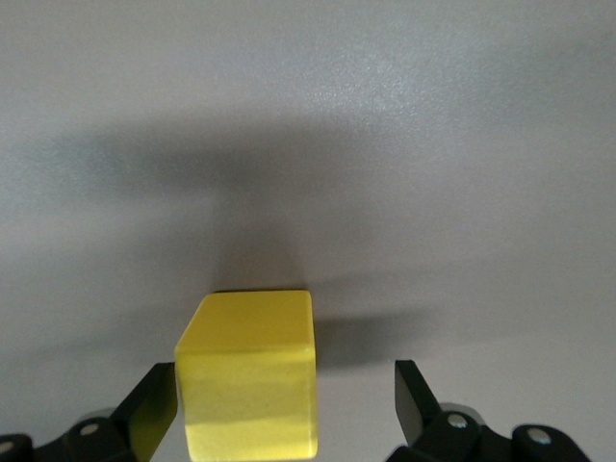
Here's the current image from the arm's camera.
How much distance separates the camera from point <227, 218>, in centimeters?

16.3 centimeters.

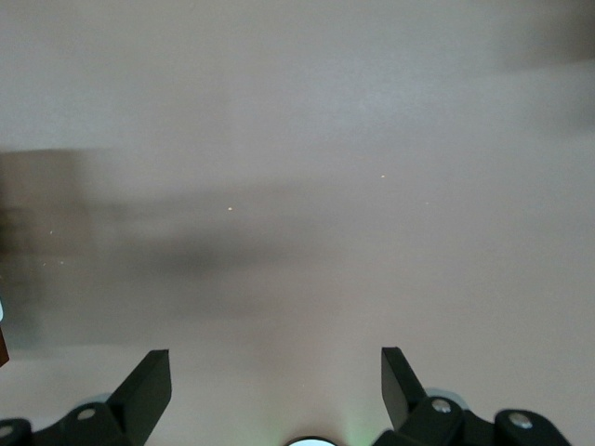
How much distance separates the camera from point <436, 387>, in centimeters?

64.2 centimeters.

